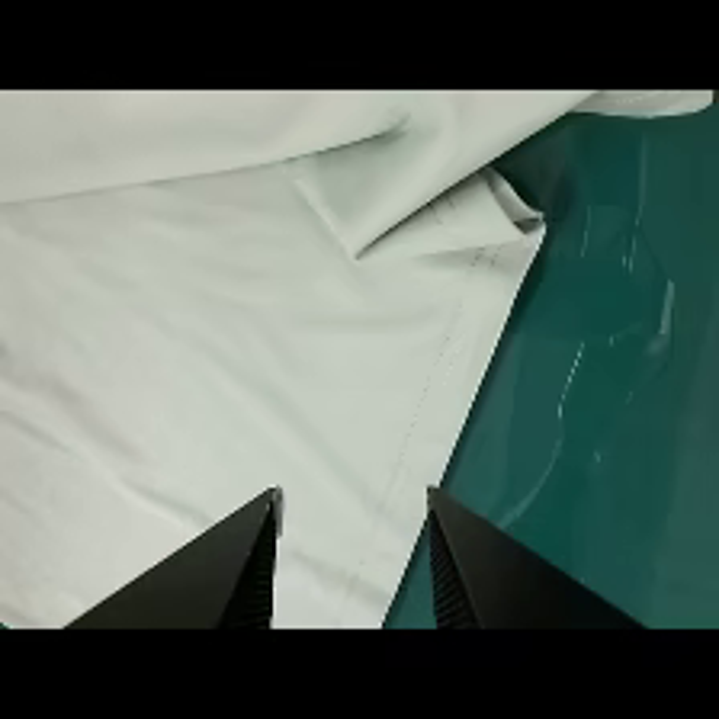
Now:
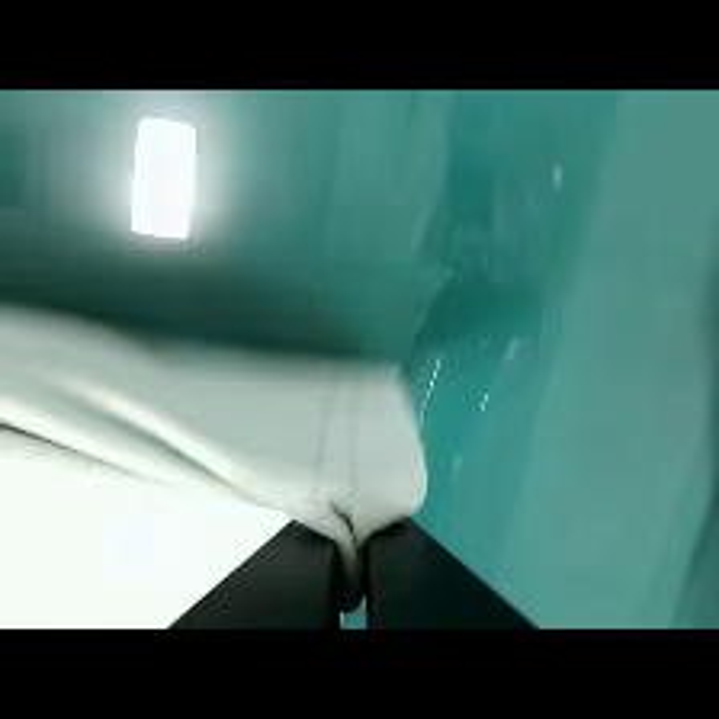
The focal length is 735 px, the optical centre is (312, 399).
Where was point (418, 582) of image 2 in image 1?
on the gripper
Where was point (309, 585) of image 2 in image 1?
on the gripper
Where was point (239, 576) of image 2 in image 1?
on the gripper
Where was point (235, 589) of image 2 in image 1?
on the gripper
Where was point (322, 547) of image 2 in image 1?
on the gripper
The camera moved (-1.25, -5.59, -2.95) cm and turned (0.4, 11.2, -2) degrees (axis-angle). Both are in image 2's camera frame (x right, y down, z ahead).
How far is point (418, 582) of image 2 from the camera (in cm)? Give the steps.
Same point in image 1: it moves with the camera, so can't triangulate
Depth ≈ 11.6 cm
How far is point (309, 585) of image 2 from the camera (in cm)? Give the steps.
Same point in image 1: it moves with the camera, so can't triangulate
Depth ≈ 11.8 cm
